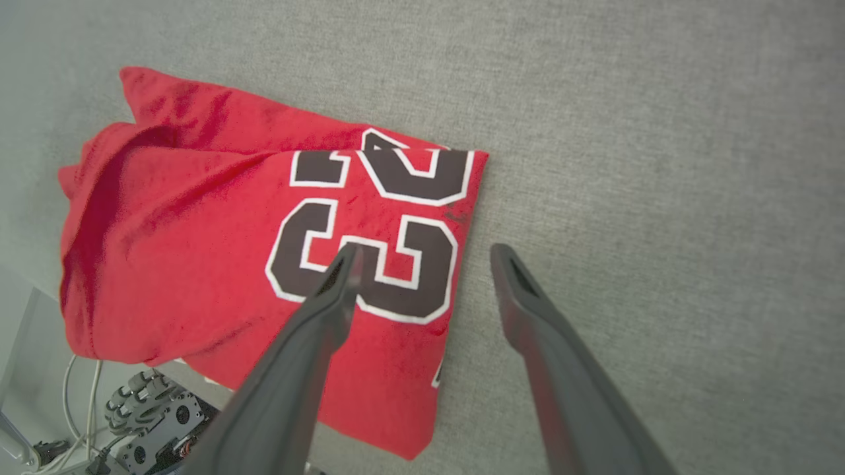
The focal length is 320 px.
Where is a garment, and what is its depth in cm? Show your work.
Location: (218, 245)
Opposite edges: (225, 386), (295, 108)
Size in pixels = √((295 − 225)² + (386 − 108)²) = 287 px
Real size ≈ 14.5 cm
Distance from the camera = focal length × real size ÷ size in pixels = 320 × 14.5 ÷ 287 = 16.2 cm
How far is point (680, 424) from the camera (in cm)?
12.8
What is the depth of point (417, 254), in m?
0.13
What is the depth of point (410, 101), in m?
0.17
